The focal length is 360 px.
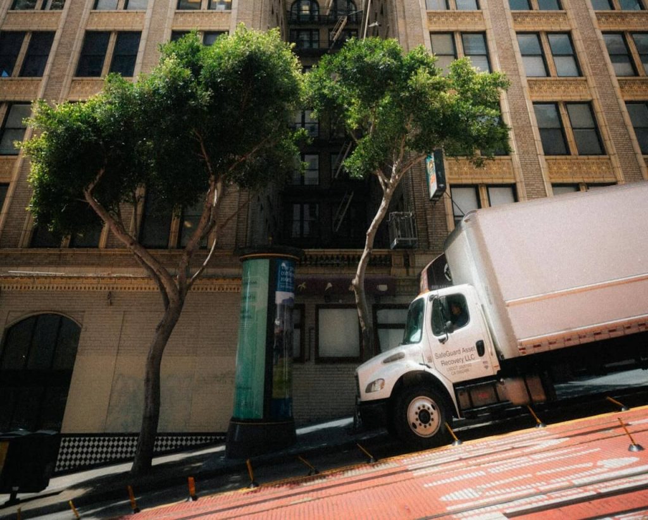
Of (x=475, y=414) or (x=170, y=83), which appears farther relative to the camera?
(x=170, y=83)

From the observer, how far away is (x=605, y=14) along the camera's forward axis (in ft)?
59.0

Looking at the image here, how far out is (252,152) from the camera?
425 inches

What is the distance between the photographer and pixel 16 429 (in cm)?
793

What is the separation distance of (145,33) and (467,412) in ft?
67.3

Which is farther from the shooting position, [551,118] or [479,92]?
[551,118]

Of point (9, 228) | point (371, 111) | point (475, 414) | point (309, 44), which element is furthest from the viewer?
point (309, 44)

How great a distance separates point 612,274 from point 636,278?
427 millimetres

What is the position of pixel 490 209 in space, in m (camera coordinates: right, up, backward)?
(3.42, 1.03, -7.37)

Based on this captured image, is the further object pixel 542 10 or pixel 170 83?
pixel 542 10

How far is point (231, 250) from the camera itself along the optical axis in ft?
46.8

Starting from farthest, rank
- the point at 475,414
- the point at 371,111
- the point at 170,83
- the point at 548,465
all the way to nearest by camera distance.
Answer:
the point at 371,111 → the point at 170,83 → the point at 475,414 → the point at 548,465

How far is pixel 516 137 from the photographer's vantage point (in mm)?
15805

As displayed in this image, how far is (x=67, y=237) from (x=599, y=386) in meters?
16.1

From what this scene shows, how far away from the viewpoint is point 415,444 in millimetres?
6680

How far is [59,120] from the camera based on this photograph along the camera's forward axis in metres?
9.79

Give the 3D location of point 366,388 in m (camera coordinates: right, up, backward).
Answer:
(0.87, -2.60, -7.29)

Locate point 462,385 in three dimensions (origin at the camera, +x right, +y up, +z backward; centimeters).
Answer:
(269, -244, -697)

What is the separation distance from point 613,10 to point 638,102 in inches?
219

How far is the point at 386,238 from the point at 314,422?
9.28 metres

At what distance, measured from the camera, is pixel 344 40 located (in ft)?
87.7

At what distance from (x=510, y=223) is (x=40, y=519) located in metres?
11.0

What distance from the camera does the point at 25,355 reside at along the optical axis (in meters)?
13.2
